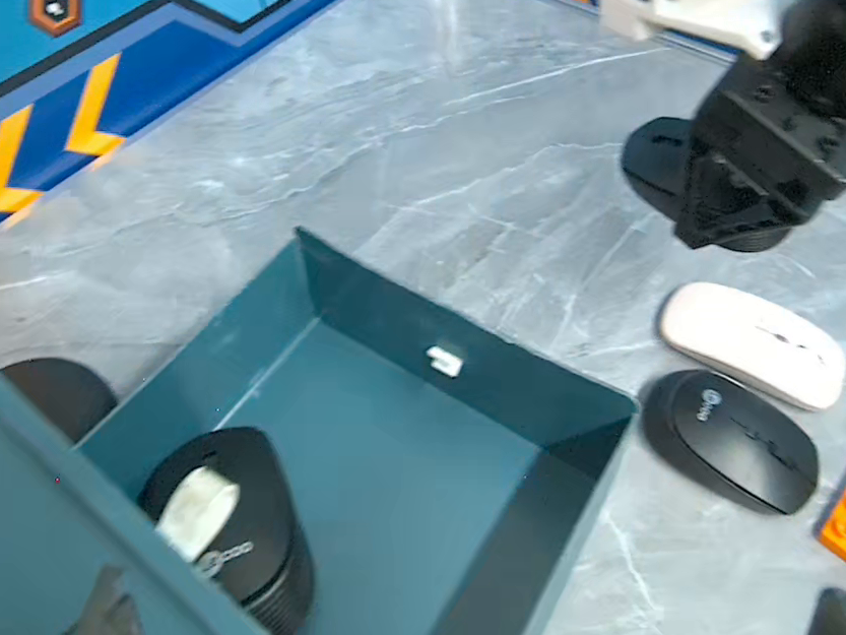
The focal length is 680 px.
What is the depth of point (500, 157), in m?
0.577
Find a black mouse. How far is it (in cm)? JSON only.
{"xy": [720, 433], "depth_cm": 38.3}
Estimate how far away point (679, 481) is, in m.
0.395
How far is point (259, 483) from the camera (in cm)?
29.4
